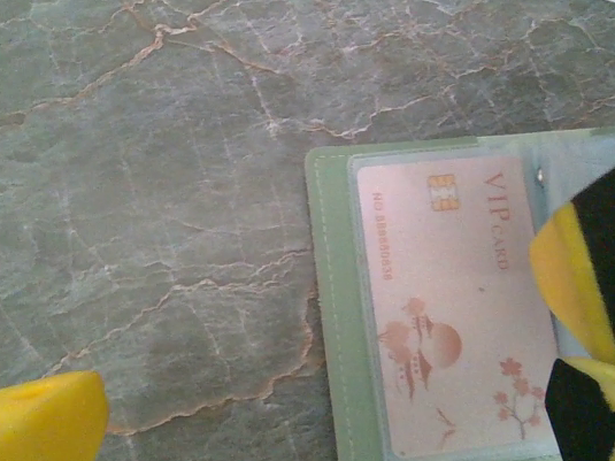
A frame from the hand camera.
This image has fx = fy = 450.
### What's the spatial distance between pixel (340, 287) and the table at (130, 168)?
approximately 8.0 centimeters

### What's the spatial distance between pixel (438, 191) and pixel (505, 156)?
approximately 2.9 centimeters

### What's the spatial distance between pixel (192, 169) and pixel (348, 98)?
approximately 5.9 centimeters

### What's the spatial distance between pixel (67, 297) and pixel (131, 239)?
approximately 2.6 centimeters

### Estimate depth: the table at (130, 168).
approximately 15.0 centimeters

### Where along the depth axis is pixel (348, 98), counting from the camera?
approximately 15.5 centimeters

